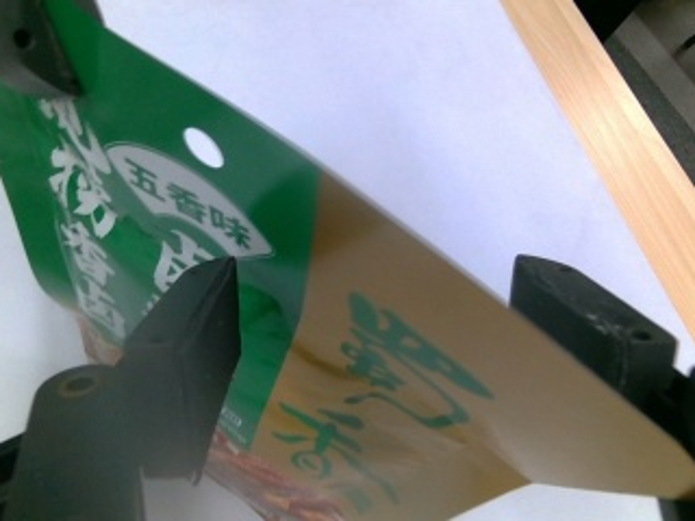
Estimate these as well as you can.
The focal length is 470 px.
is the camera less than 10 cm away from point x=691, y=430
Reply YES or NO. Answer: YES
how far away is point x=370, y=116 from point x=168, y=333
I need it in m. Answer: about 0.306 m
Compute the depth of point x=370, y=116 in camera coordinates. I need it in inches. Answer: about 13.8 in
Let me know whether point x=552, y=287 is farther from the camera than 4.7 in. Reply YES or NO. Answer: NO
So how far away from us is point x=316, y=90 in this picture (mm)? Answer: about 354 mm
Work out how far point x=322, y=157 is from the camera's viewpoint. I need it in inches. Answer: about 13.0 in
